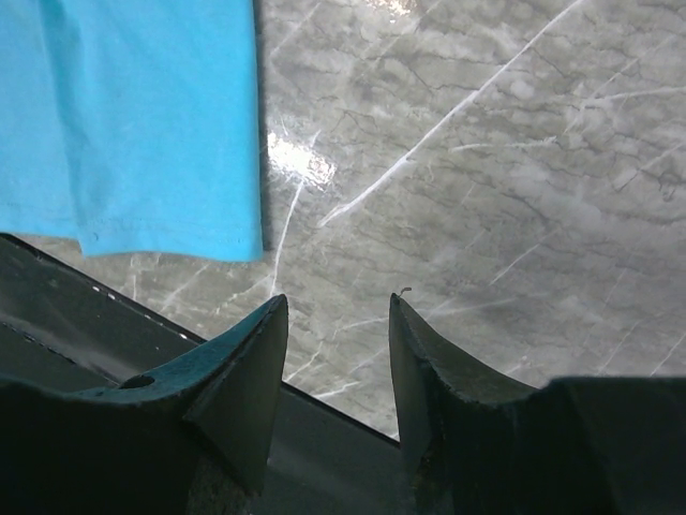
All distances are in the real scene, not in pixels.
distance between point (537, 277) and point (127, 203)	23 centimeters
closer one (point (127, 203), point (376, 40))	point (376, 40)
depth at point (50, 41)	22 centimeters
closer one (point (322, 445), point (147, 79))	point (147, 79)
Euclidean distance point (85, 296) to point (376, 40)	24 centimeters
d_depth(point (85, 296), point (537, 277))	6 centimeters
